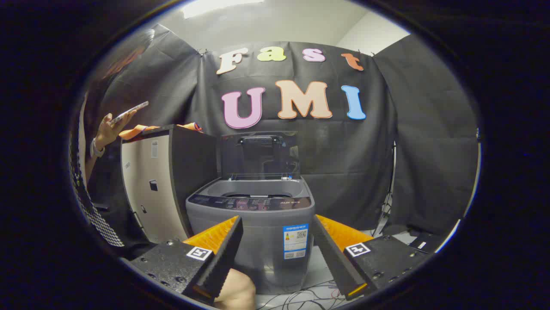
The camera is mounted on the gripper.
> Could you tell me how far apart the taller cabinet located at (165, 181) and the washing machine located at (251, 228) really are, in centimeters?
29.4 cm.
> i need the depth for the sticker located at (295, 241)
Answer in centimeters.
29.1 cm.
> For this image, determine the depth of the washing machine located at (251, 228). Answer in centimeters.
28.4 cm.
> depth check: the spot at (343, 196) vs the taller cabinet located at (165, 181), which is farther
The spot at (343, 196).
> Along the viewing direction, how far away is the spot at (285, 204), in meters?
0.334 m.
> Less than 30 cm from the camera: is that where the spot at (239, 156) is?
No.
